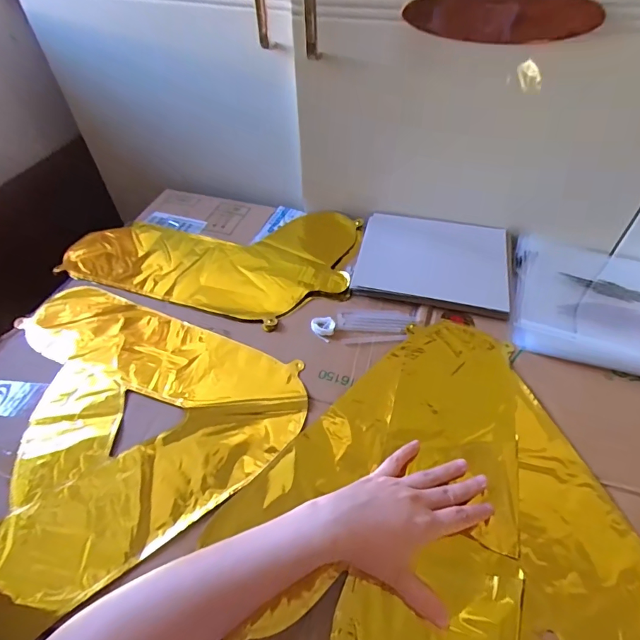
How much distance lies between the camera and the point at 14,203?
2.409ft

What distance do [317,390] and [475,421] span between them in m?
0.17

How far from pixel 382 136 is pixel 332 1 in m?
0.18

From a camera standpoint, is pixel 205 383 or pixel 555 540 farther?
pixel 205 383

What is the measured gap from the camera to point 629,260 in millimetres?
595

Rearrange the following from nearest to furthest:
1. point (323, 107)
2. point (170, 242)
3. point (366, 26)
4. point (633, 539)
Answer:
point (633, 539) → point (366, 26) → point (323, 107) → point (170, 242)

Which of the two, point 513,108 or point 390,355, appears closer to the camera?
point 390,355

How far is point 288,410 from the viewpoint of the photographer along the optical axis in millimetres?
441

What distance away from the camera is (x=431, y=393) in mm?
448

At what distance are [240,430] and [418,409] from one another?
187mm

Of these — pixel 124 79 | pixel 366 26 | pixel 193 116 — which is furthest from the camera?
pixel 193 116

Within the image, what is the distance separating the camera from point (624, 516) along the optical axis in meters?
0.37

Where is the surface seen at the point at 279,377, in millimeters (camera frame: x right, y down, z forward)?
(-46, 65, 469)

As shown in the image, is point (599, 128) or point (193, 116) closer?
point (599, 128)

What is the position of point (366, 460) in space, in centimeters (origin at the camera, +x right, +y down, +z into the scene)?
(4.6, 13.7, 40.7)

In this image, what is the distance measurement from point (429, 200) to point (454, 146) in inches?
3.29

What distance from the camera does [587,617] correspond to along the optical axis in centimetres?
32.2

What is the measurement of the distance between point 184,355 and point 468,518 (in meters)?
0.35

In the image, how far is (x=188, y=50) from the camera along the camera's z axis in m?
1.02

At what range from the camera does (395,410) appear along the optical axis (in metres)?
0.44

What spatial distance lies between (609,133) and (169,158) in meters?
0.98

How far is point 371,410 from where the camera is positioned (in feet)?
1.44

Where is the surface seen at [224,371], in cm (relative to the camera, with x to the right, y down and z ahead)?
(-10.9, 5.9, 47.8)
